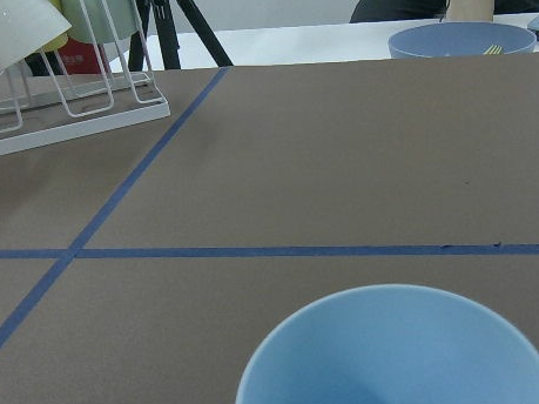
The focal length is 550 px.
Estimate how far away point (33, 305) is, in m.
0.309
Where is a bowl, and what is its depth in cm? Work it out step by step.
Position in the image: (449, 38)
Endpoints: (388, 41), (534, 35)
Size in the image = sqrt((534 - 388)^2 + (41 - 35)^2) = 146 px
Actual size: about 19.8 cm
Distance = focal length * actual size / size in the image = 550 * 19.8 / 146 = 74.6 cm
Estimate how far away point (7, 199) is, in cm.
42.5
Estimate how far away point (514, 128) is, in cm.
46.6
